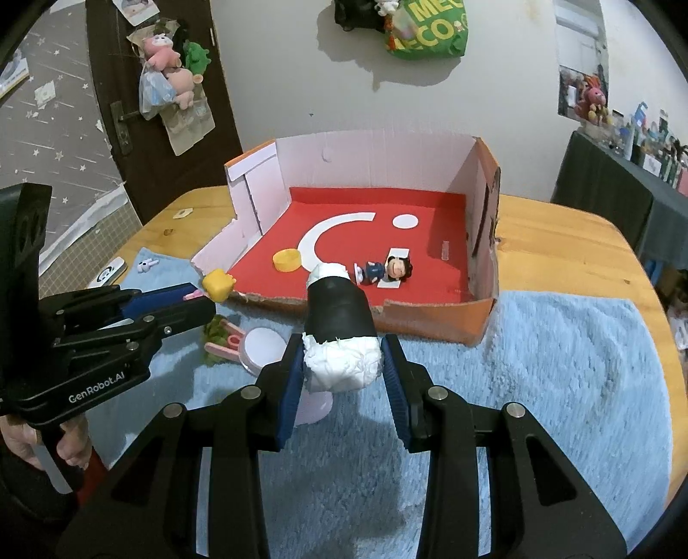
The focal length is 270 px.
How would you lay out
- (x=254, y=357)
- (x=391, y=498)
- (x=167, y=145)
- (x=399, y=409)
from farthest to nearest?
(x=167, y=145)
(x=254, y=357)
(x=391, y=498)
(x=399, y=409)

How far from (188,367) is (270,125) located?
1479 mm

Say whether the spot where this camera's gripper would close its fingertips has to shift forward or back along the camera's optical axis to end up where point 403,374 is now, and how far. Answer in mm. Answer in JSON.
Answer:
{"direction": "back", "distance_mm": 41}

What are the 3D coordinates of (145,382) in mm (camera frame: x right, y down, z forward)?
(-193, 107, 193)

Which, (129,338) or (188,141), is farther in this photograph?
(188,141)

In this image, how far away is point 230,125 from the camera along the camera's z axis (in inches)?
52.60

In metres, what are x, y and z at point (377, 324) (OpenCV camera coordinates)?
(0.027, 0.037, 0.196)

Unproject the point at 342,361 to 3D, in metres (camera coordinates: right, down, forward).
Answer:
(0.000, 0.035, 0.103)

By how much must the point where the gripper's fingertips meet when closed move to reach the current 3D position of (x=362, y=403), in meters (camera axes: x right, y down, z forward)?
(0.013, 0.053, 0.039)

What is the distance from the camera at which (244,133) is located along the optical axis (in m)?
1.40

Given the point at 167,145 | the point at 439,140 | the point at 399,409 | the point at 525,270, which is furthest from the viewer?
the point at 167,145

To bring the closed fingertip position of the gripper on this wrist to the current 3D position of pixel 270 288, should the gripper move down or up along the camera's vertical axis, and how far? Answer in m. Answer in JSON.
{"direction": "up", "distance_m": 0.023}

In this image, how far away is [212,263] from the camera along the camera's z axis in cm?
27.1

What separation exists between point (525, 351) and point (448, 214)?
0.20 metres

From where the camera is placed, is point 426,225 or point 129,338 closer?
point 129,338

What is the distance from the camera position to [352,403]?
0.558ft

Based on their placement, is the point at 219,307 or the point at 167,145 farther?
the point at 167,145

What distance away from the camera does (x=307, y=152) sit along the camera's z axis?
34.1 centimetres

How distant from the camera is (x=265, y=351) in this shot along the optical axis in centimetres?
18.8

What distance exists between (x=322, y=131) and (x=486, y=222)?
4.168 ft

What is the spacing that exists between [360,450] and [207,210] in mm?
493

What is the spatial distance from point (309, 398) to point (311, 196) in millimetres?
299

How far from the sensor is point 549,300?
0.648 feet

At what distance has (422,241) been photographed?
28.8 centimetres

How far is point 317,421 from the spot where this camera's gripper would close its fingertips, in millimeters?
66

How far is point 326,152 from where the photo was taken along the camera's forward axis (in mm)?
334

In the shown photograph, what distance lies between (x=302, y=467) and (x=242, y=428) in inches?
4.45
